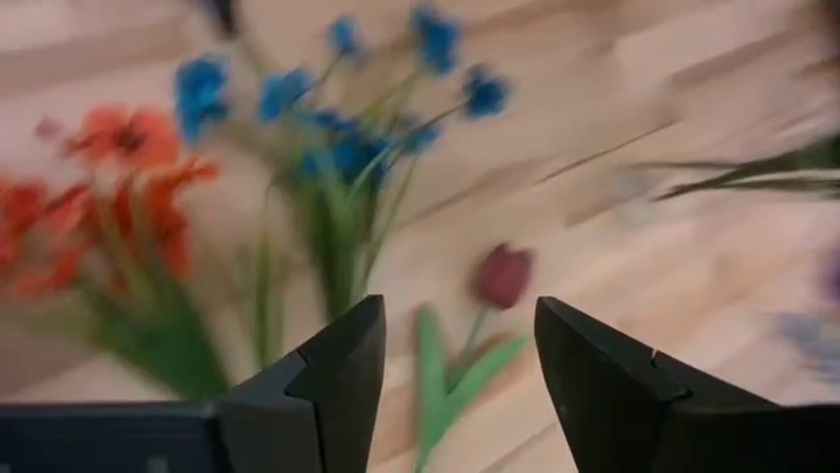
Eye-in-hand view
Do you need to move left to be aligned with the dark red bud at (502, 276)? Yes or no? no
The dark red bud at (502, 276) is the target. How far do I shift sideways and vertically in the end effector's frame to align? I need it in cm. 5 right and 9 down
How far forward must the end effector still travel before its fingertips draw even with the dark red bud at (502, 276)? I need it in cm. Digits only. 23
